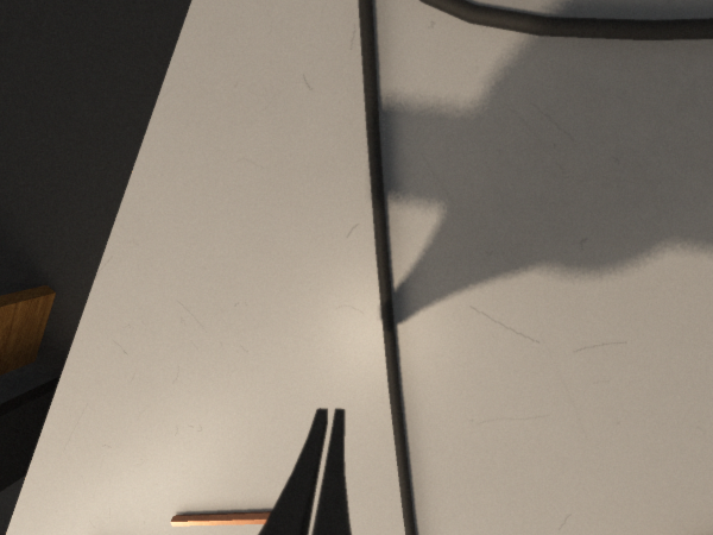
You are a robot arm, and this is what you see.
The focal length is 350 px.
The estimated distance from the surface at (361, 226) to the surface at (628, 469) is 5.0 inches.
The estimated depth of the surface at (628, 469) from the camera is 4.7 inches.
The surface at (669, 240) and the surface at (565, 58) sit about 2.5 inches from each other.
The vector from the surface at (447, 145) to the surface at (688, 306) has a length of 3.5 inches.
